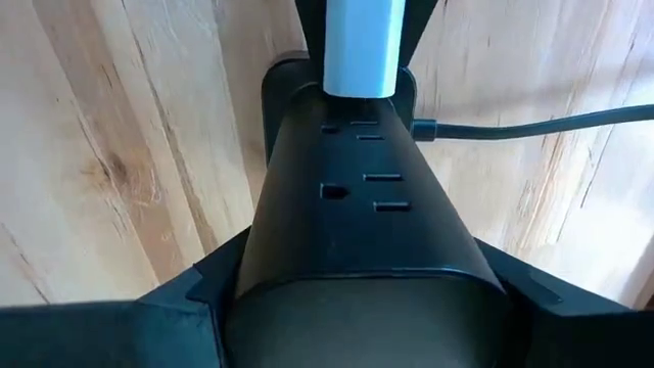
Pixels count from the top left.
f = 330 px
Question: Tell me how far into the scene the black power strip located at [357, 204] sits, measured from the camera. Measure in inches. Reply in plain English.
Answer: Seen from the camera, the black power strip located at [357, 204] lies at a depth of 2.9 in.

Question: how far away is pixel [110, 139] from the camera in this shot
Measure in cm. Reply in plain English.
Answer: Pixel [110, 139] appears at a camera distance of 18.8 cm.

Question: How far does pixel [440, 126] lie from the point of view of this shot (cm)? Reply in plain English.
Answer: The camera sees pixel [440, 126] at a depth of 17.9 cm.

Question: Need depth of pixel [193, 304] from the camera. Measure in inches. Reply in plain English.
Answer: The camera is separated from pixel [193, 304] by 2.4 in.

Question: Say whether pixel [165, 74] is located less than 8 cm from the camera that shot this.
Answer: no

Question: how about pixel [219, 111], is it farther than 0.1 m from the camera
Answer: yes

